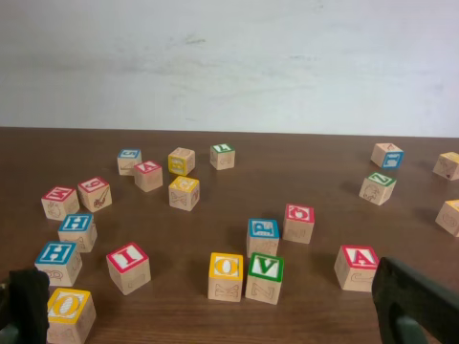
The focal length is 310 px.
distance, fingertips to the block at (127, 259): 208 millimeters.
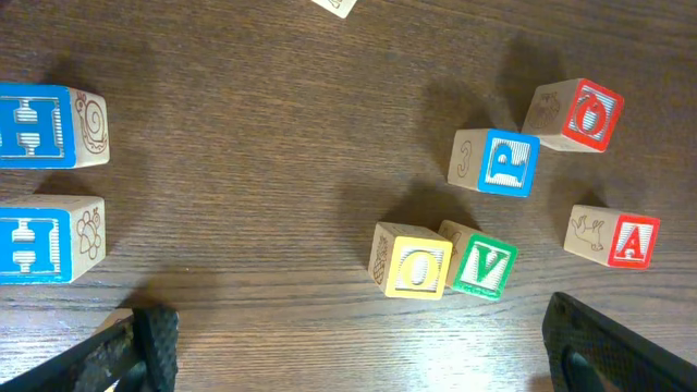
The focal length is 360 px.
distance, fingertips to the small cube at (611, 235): 176 millimeters.
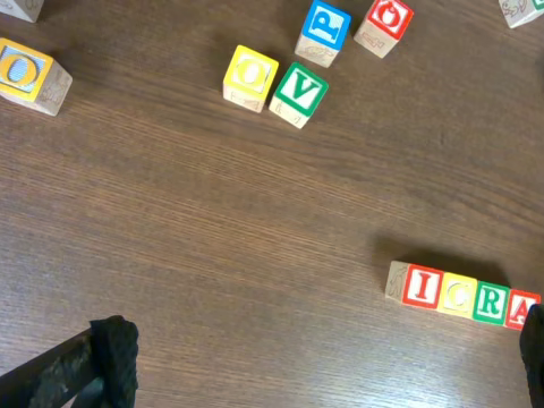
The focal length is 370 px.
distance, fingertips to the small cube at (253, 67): 205 millimeters.
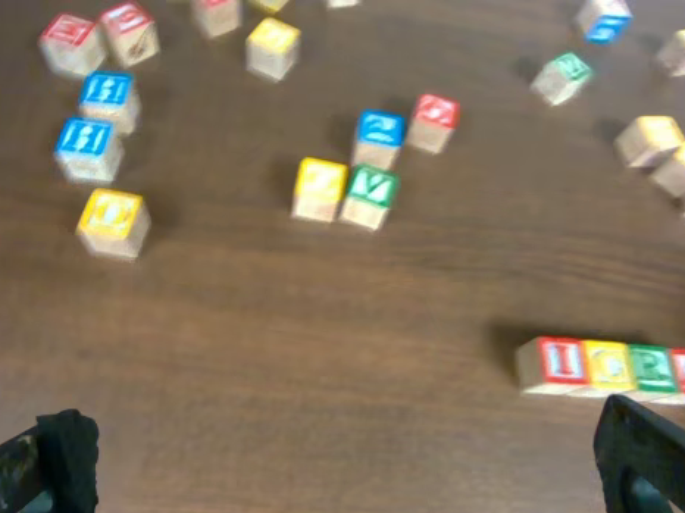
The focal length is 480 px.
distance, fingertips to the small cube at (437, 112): 327 millimeters.
